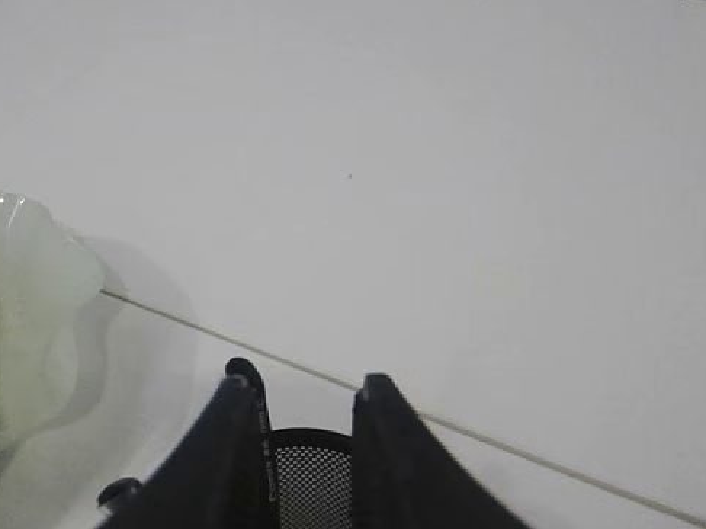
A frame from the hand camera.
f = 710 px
In this image, the plate seen at (31, 291) sits on the gripper's left.
The remaining forward travel before the fingers are even with the holder seen at (318, 494) is 9.0 cm.
In the gripper's forward direction, the gap from the tips to the plate seen at (31, 291) measures 25.1 cm.
The sideways correction needed to align the end effector with the holder seen at (318, 494) is 0.8 cm to the right.
The up/down move of the end effector in its own frame that lines it up with the holder seen at (318, 494) is 10.7 cm down.
